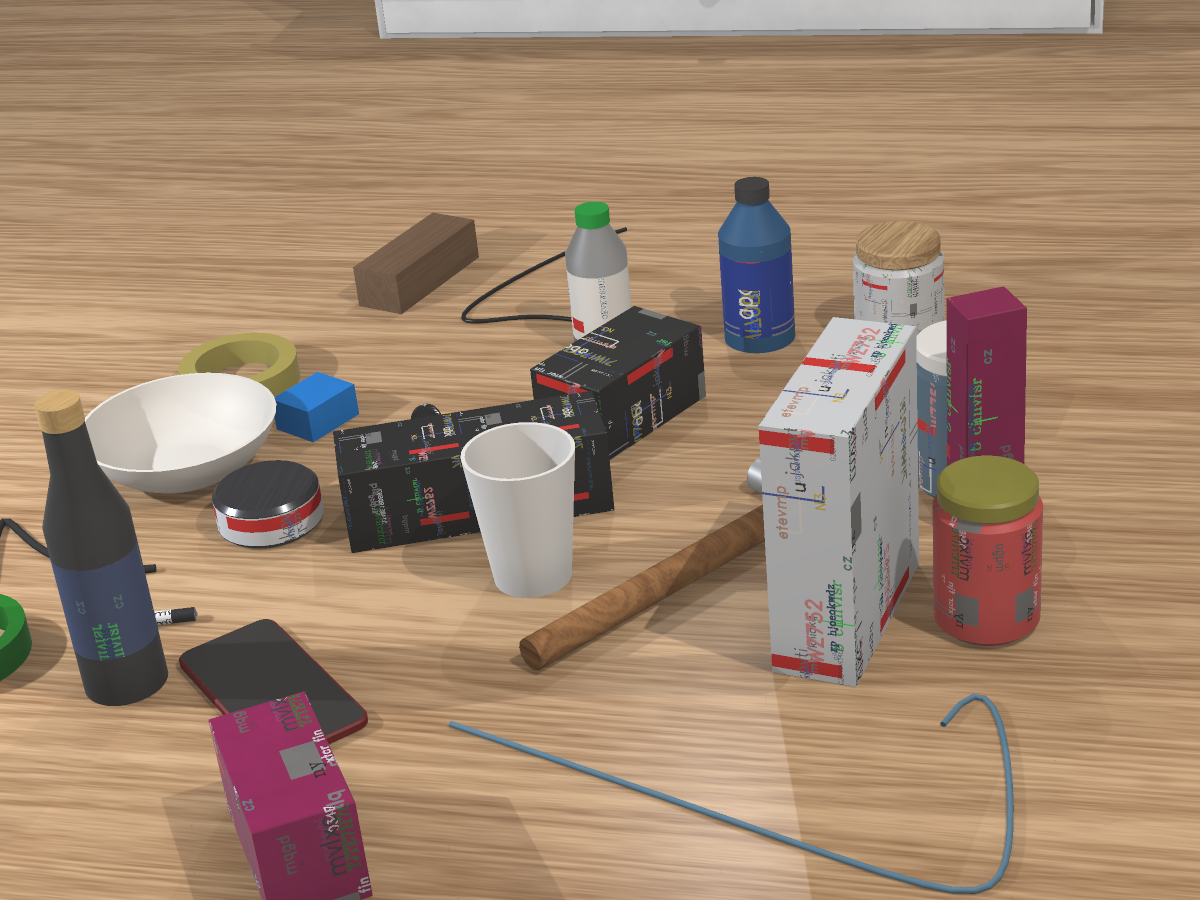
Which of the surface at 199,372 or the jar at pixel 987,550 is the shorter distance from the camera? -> the jar at pixel 987,550
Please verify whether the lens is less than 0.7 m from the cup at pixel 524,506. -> no
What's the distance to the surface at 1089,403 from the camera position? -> about 1.73 m
